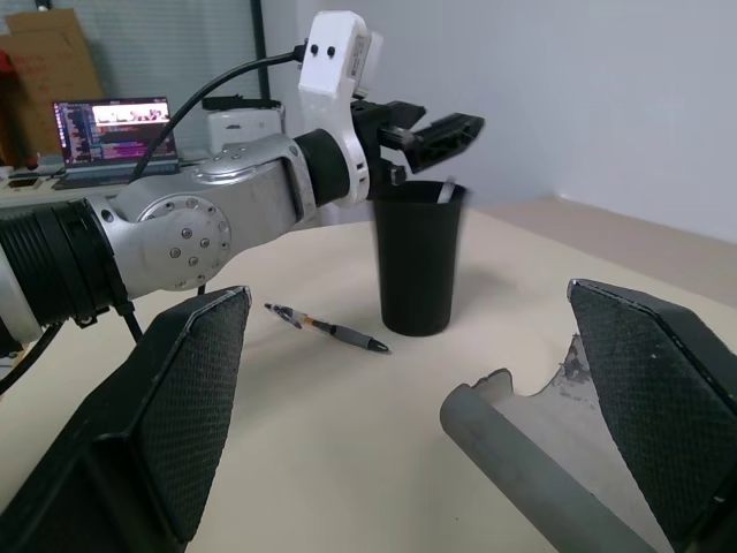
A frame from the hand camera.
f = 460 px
Say the depth of the point at x=684, y=226. Report lengths in centimetres. Reply in plain English.
Answer:
The distance between the camera and the point at x=684, y=226 comes out to 60.9cm.
Say the depth of the point at x=405, y=381. Report lengths in centimetres. Reply in plain English.
Answer:
Relative to the camera, the point at x=405, y=381 sits at a depth of 31.8cm.
How far away does the point at x=362, y=110 sit from the point where this was shot? Report lengths in centimetres. Reply in plain English.
Answer:
In camera coordinates, the point at x=362, y=110 has a depth of 28.4cm.
Distance from camera: which is greater, the point at x=696, y=492 or the point at x=258, y=196? Reply in plain English.
Answer:
Of the point at x=696, y=492 and the point at x=258, y=196, the one farther from the camera is the point at x=258, y=196.
Which lies at the greater depth: the point at x=636, y=430 or the point at x=341, y=474? Reply in plain English.
Answer:
As for the point at x=636, y=430 and the point at x=341, y=474, the farther away is the point at x=341, y=474.
